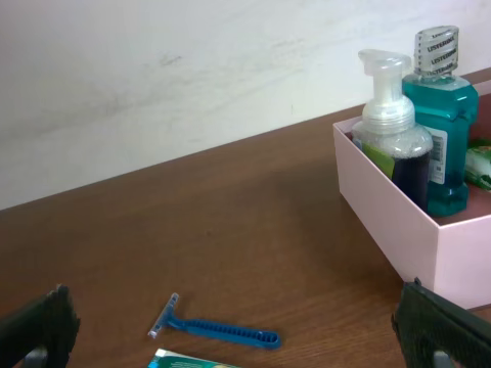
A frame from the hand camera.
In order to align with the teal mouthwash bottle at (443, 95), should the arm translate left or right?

right

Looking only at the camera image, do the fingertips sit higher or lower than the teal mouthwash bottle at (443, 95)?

lower

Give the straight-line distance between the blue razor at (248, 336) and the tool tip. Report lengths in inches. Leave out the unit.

8

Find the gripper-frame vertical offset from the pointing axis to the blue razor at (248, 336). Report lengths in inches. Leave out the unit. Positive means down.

6

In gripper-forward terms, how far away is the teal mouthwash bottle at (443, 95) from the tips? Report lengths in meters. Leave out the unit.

0.21

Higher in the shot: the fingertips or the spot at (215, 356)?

the fingertips

